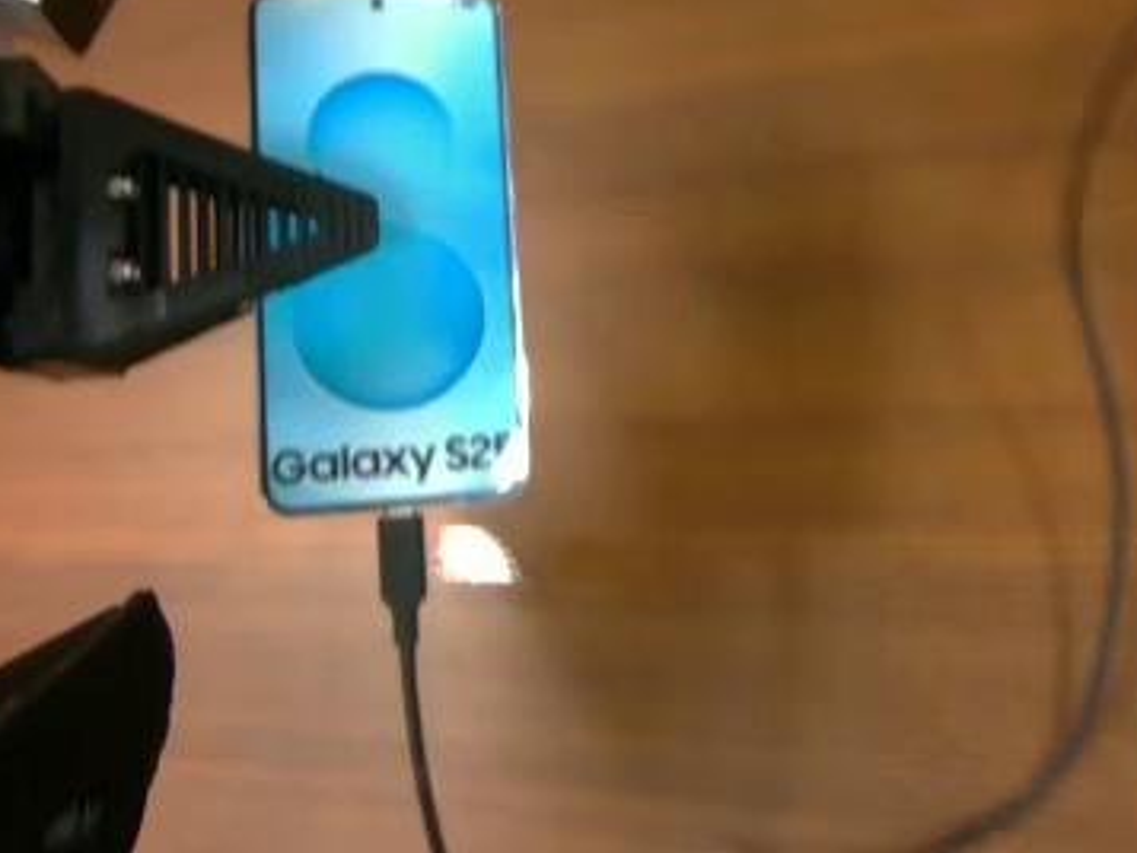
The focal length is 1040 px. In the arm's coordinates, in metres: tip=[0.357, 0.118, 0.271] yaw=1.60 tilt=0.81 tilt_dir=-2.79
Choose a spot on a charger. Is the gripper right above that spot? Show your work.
Charger: at (412, 669)
Going straight down, the gripper lands at: (930, 646)
Offset right in the image ≈ -0.198 m
Offset up in the image ≈ -0.010 m
Image right, in the arm's axes = (cos(yaw), sin(yaw)) = (cos(1.60), sin(1.60)) = (-0.029, 1.000)
Image up, in the arm's axes = (-sin(yaw), cos(yaw)) = (-1.000, -0.029)
Move = offset right × image right + offset up × image up = -0.198 × (-0.029, 1.000) + (-0.010) × (-1.000, -0.029) = (0.016, -0.198) m
New position = tip + move = (0.357, 0.118) + (0.016, -0.198) = (0.373, -0.080) m
Length of the move = √(0.016² + (-0.198)²) = 0.199 m
Lined up (within 0.02 m)? 0.199 ≥ 0.02, so no
